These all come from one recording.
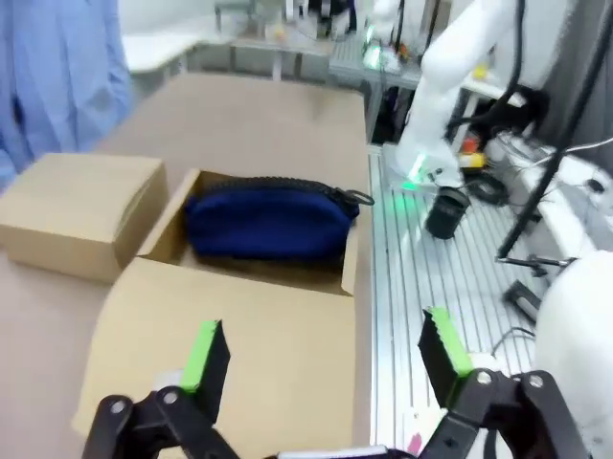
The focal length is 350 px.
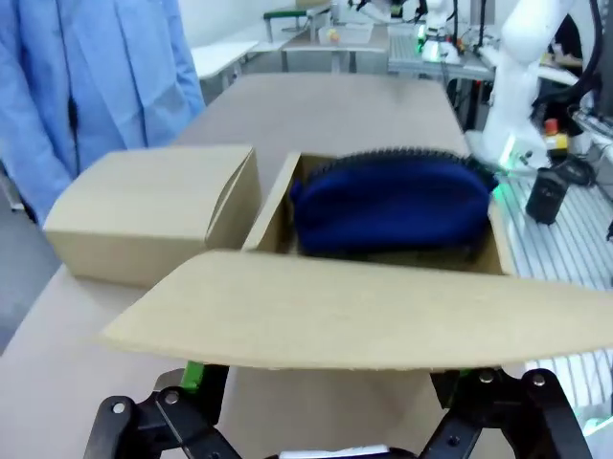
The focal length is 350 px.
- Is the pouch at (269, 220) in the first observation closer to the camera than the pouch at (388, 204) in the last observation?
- nope
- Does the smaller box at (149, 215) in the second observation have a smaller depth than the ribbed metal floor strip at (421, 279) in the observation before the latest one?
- yep
